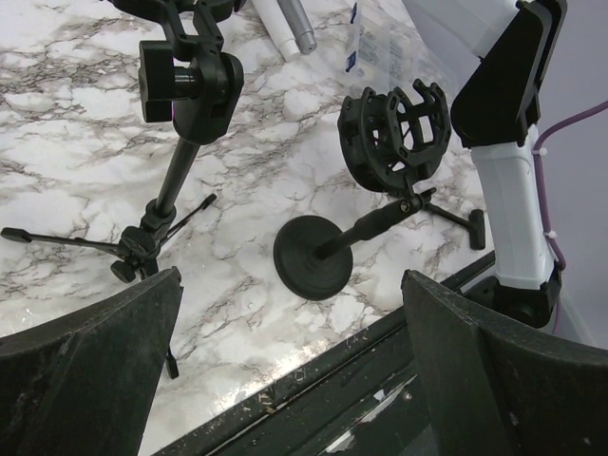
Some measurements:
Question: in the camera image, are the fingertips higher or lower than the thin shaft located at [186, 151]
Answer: Lower

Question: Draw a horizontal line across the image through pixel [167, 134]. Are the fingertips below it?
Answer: Yes

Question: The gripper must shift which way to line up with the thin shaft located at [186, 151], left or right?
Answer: Left

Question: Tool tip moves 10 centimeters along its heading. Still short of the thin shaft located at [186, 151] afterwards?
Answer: No

